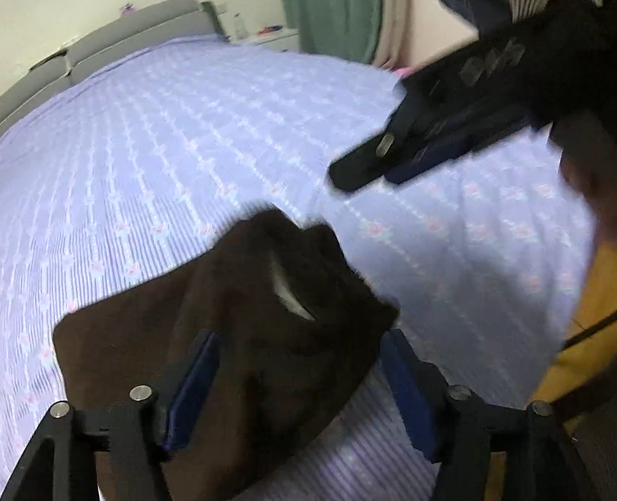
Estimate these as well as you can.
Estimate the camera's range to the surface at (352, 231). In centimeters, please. The camera is 31.3 centimeters from the surface at (352, 231).
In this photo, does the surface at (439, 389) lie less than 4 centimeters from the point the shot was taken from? No
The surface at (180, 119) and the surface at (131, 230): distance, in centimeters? Approximately 34.2 centimeters.
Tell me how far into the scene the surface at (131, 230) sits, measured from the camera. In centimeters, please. It's about 35.5 centimeters away.
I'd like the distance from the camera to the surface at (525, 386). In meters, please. Somewhere near 0.202 meters.
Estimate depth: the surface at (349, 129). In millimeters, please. Roughly 446 millimeters.
